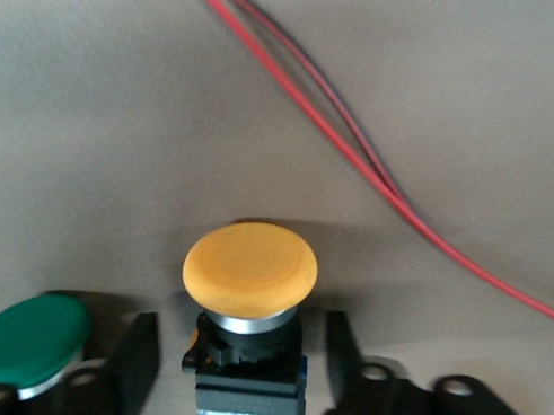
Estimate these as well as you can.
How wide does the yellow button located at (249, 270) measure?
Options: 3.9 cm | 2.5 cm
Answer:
3.9 cm
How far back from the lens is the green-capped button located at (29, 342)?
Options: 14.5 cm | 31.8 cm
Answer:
14.5 cm
